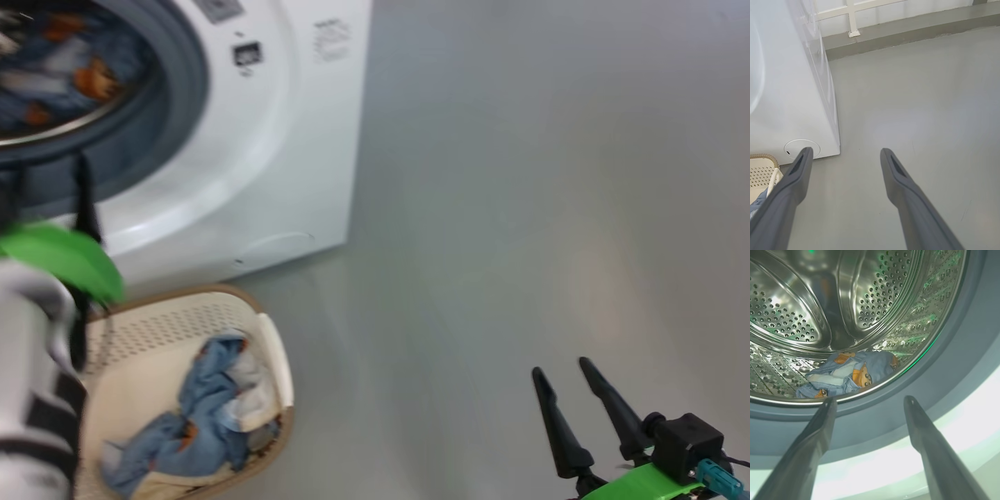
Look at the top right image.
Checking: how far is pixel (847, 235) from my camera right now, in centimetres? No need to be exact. 38 cm
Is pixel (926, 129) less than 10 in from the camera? nope
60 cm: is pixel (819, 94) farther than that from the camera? nope
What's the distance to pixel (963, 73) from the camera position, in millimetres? 793 mm
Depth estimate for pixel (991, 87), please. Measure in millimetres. 710 mm
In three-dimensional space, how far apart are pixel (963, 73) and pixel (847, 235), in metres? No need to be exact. 0.75 m
